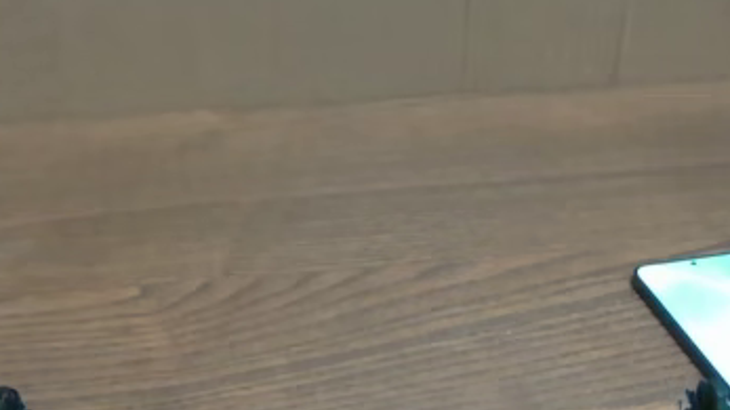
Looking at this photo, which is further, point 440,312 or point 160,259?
point 160,259

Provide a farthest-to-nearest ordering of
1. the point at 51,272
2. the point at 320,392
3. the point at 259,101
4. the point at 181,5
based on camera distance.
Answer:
the point at 259,101, the point at 181,5, the point at 51,272, the point at 320,392

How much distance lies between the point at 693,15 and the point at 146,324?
1.780 ft

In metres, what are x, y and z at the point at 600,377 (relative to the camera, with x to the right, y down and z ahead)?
(0.113, 0.082, 0.329)

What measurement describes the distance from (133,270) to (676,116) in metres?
0.45

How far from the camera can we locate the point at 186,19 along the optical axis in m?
0.57

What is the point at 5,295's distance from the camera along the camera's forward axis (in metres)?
0.39

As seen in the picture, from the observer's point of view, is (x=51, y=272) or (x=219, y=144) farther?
(x=219, y=144)

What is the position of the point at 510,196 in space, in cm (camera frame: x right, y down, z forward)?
(10.0, -0.6, 47.2)

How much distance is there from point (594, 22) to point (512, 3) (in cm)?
8.1

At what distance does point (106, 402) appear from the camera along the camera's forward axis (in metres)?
0.32

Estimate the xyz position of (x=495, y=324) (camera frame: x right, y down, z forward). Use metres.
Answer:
(0.069, 0.063, 0.363)

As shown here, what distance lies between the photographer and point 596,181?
1.596 feet

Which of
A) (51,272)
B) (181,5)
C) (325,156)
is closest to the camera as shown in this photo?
(51,272)

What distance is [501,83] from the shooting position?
63.1 cm

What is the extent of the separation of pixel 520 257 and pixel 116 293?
237mm

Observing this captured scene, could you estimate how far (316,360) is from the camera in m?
0.34

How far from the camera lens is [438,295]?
0.38 metres

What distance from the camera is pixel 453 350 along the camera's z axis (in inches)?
13.64

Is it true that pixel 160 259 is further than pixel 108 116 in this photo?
No

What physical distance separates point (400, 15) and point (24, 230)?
1.127 feet

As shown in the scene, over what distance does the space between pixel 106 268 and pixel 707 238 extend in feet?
1.21

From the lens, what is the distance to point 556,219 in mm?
447
